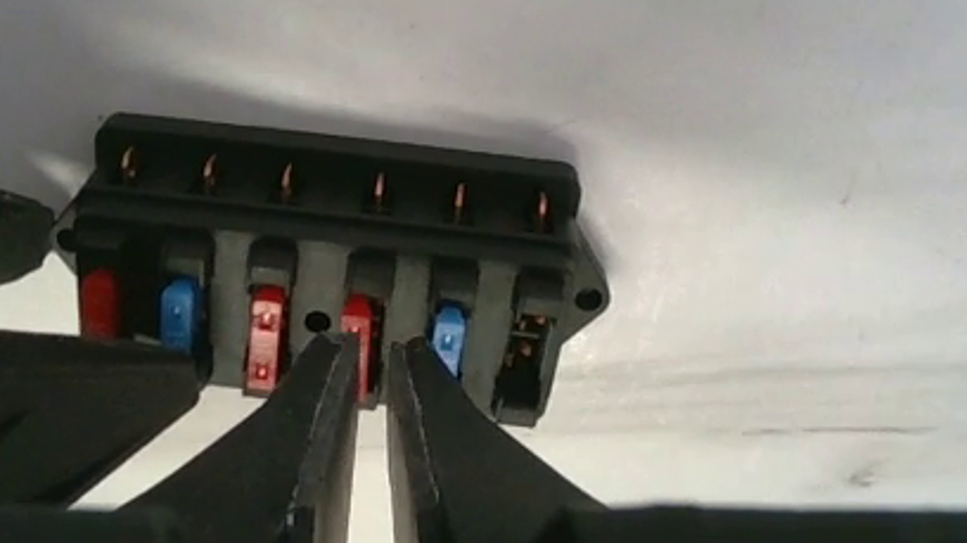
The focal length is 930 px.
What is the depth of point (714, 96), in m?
0.18
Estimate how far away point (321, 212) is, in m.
0.17
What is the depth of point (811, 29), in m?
0.17
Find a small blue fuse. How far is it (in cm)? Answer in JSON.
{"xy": [183, 295], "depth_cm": 16.2}
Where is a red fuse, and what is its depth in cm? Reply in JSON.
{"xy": [100, 297], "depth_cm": 16.3}
